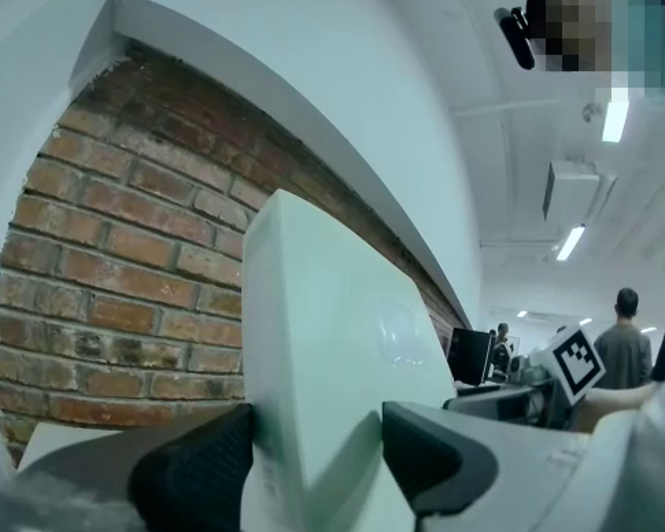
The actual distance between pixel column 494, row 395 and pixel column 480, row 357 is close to 181 cm.
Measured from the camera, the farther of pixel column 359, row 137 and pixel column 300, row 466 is pixel column 359, row 137.
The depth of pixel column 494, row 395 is 14 cm.
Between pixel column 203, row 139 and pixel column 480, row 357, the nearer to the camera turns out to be pixel column 203, row 139.
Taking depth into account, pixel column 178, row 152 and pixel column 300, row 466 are 46 cm apart.
